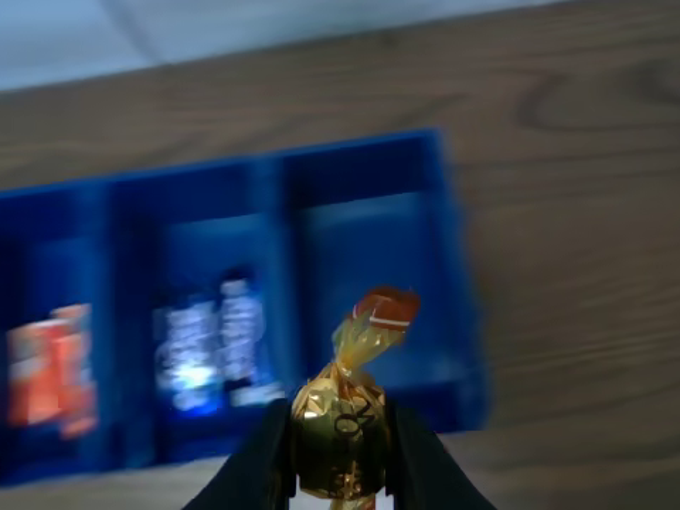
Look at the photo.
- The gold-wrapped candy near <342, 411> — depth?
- I'd estimate 8.1 centimetres.
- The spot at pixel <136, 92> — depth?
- I'd estimate 37.7 centimetres.
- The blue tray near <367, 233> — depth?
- I'd estimate 33.0 centimetres.
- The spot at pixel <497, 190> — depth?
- I'd estimate 33.6 centimetres.
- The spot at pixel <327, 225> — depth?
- I'd estimate 33.3 centimetres.
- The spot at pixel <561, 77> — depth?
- I'd estimate 35.3 centimetres.
